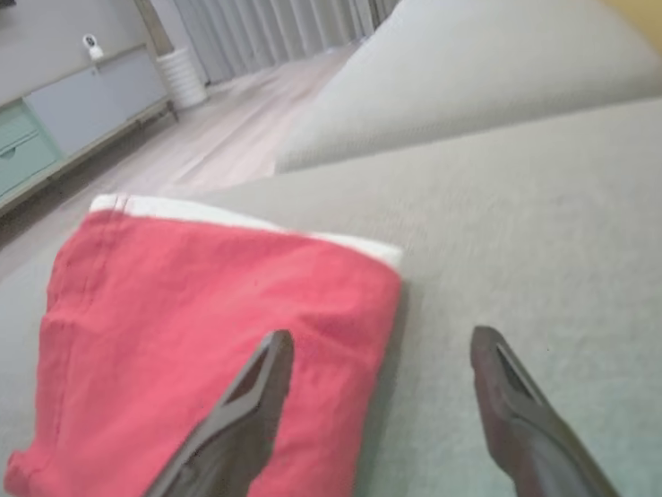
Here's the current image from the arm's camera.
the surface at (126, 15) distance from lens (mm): 3379
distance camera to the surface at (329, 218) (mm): 326
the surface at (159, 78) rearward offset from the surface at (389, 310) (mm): 2919
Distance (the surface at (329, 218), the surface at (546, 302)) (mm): 176
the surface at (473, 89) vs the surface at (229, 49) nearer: surface at (473, 89)
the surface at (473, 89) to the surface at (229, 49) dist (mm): 3866
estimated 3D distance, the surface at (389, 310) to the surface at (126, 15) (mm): 3844
